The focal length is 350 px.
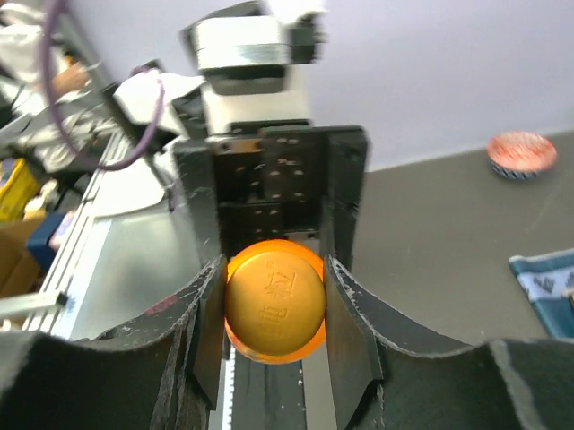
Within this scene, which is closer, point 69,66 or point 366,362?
point 366,362

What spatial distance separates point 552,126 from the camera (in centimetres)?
81.5

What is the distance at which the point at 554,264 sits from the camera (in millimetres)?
575

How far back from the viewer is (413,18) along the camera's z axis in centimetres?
62.8

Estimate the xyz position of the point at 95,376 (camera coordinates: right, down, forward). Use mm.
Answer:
(-22, 18, 40)

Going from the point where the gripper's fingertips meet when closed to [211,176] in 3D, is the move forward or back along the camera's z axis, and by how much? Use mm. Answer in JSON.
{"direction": "forward", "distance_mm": 47}

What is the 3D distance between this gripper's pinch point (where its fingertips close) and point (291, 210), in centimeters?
9.2

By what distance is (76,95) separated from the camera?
66.6 centimetres

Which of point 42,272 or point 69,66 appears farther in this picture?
point 42,272

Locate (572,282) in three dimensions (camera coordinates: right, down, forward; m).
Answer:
(0.453, 0.103, 0.550)

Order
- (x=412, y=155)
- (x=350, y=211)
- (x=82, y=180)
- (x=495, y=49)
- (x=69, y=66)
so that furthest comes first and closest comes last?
(x=82, y=180) → (x=412, y=155) → (x=495, y=49) → (x=69, y=66) → (x=350, y=211)

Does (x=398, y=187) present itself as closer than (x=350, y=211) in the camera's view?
No

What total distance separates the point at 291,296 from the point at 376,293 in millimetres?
524

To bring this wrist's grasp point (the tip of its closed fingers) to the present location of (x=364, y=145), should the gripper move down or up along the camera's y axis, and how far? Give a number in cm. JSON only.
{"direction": "up", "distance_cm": 6.0}

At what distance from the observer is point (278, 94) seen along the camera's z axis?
0.197 metres

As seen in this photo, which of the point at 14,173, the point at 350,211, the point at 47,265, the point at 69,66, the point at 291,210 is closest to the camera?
the point at 350,211

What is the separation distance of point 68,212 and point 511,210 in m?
1.581

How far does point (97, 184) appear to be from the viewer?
1.018 m

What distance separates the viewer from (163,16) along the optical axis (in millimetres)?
606

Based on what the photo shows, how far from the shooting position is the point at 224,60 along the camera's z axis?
0.516 ft

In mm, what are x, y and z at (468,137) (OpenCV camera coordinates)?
(430, -190, 826)

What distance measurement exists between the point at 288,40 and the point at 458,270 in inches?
22.32

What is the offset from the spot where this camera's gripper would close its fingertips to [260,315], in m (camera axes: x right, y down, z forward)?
(-0.006, 0.015, -0.022)

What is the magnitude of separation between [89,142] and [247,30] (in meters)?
1.295

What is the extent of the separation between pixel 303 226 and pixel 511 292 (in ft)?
1.601

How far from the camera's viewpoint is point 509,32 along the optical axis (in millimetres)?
653

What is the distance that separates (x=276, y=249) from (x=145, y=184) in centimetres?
89.7
